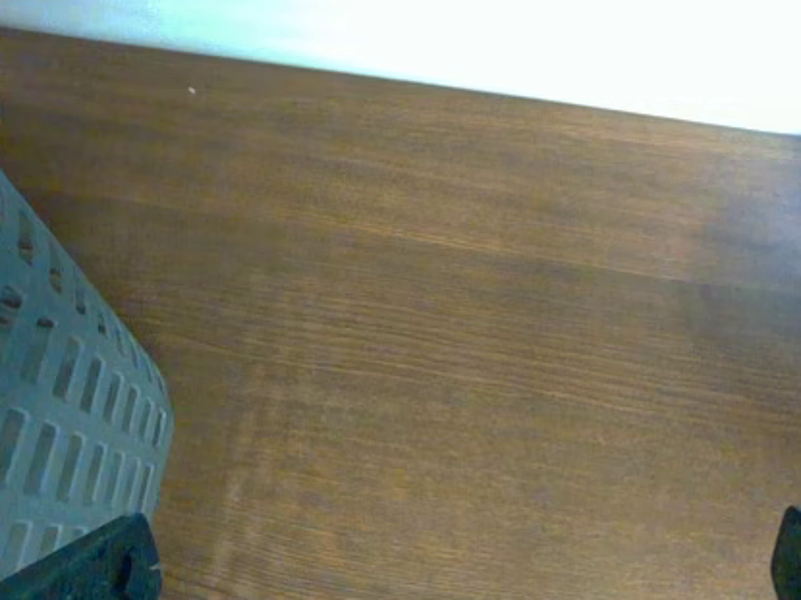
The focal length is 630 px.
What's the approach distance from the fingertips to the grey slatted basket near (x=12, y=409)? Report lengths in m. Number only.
0.114
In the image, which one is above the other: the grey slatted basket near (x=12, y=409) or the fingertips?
the grey slatted basket near (x=12, y=409)
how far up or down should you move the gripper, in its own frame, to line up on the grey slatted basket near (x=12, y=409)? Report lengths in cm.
5.2 down
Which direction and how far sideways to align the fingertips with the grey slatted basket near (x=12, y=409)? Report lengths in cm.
16.2 to the left
